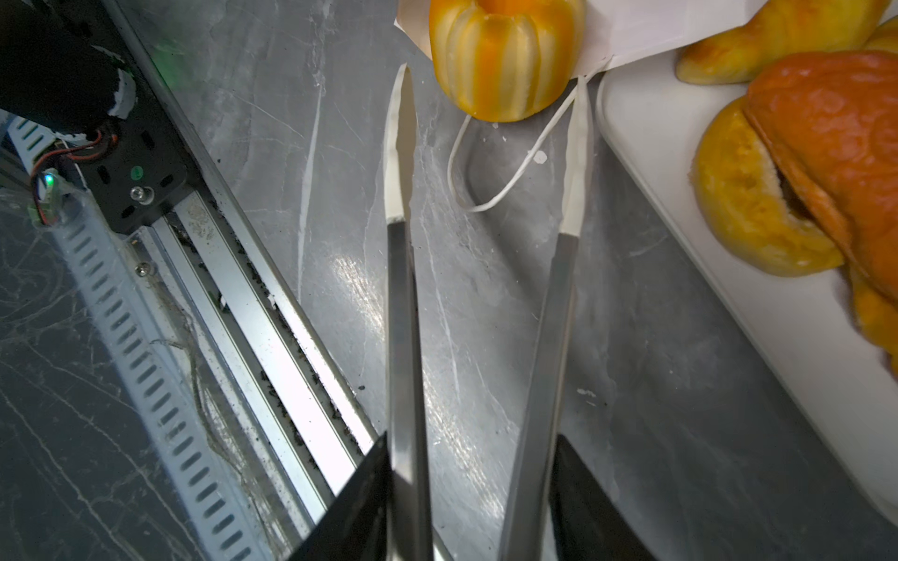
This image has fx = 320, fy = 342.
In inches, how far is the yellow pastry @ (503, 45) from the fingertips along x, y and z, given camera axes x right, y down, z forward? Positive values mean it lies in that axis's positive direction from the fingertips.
(0.7, -6.2, 2.6)
